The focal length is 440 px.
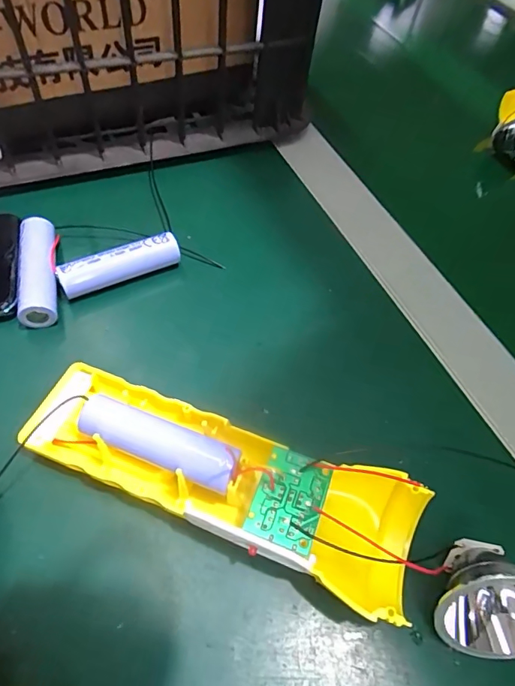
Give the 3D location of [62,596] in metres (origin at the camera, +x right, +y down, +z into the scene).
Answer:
(-0.075, 0.097, 0.170)

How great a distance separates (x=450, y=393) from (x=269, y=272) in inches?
4.79

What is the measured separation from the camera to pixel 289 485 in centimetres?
17.1

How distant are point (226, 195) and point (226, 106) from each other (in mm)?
92

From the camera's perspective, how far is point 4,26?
0.241 m

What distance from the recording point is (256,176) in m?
0.319

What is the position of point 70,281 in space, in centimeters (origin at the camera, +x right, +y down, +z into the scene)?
(-9.8, -3.2, 23.4)

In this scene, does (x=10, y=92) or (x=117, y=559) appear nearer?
(x=117, y=559)

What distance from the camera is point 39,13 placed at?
24.6 centimetres

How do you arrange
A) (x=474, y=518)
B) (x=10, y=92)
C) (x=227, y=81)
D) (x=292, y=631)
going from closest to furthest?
(x=292, y=631)
(x=474, y=518)
(x=10, y=92)
(x=227, y=81)

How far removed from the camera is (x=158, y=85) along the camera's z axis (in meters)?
0.306

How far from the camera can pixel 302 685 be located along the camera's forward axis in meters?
0.160

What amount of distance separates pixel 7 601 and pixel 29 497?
0.125 feet

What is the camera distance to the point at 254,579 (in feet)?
0.580

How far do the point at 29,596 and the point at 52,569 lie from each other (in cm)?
1.1

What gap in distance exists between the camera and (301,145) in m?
0.344

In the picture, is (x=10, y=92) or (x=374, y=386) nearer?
(x=374, y=386)

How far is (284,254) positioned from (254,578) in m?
0.179

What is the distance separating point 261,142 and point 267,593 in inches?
11.67

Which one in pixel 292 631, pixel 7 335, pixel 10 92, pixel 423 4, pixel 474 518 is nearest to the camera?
pixel 292 631

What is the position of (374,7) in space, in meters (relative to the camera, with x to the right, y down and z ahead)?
(0.236, -0.679, 0.897)

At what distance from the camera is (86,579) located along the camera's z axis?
0.174 m

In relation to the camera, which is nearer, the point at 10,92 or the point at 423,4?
the point at 10,92
